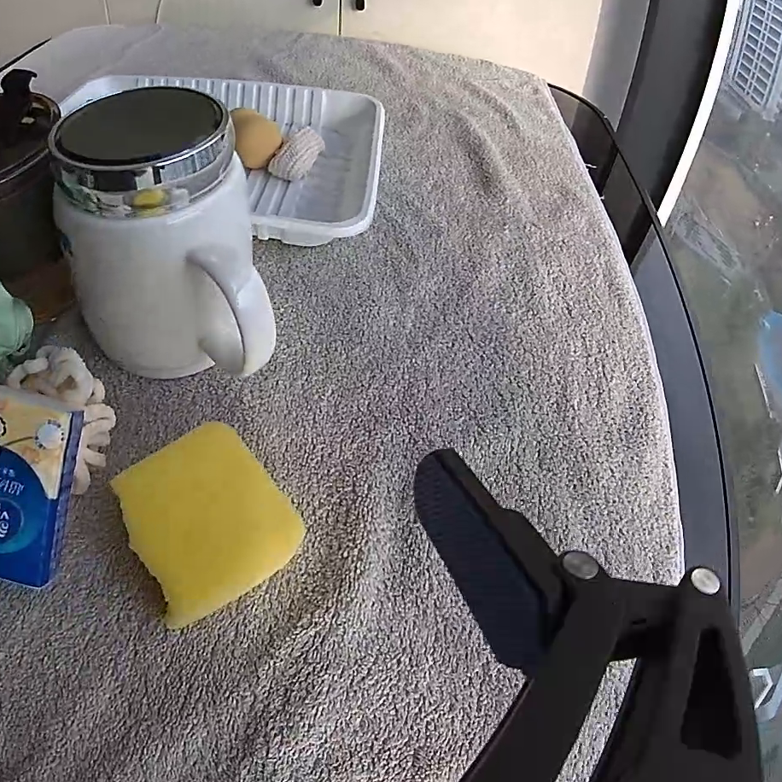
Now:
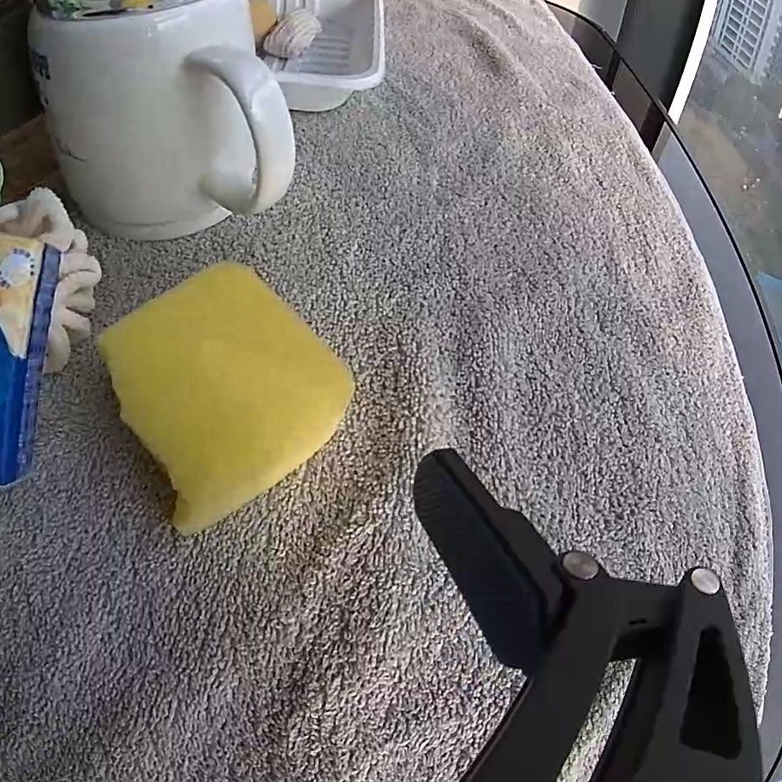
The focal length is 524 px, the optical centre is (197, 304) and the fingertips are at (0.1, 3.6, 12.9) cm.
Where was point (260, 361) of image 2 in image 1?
[233, 506]
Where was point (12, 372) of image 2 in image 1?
[47, 509]
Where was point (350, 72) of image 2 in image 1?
[342, 218]
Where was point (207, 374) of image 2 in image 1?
[192, 513]
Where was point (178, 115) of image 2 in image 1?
[180, 295]
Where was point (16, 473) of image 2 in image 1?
[48, 576]
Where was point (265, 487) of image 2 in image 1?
[235, 597]
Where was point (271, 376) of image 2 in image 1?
[242, 518]
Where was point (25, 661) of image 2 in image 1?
[51, 711]
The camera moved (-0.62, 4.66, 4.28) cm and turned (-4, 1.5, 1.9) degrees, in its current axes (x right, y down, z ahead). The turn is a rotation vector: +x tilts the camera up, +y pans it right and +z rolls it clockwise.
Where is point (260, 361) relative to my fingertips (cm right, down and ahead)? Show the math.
Same point in image 1: (233, 506)
Lens distortion: too large to triangulate
Depth ≈ 14.6 cm
Right of the camera = (x - centre x) × depth / focal length = (260 - 197) × 14.6 / 524 = 1.8 cm
Down from the camera = (y - centre y) × depth / focal length = (361 - 304) × 14.6 / 524 = 1.6 cm
Offset = (right, down, depth) - fingertips = (1.8, 1.6, 14.6) - (0.1, 3.6, 12.9) = (1.7, -2.0, 1.7) cm
Would the fingertips close on that exact spot? no
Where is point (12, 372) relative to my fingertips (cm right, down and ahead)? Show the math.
Same point in image 1: (47, 509)
Lens distortion: too large to triangulate
Depth ≈ 14.0 cm
Right of the camera ≈ -5.2 cm
Down from the camera ≈ 1.9 cm
Offset = (right, down, depth) - fingertips = (-5.2, 1.9, 14.0) - (0.1, 3.6, 12.9) = (-5.3, -1.7, 1.1) cm
Would the fingertips close on that exact spot? no
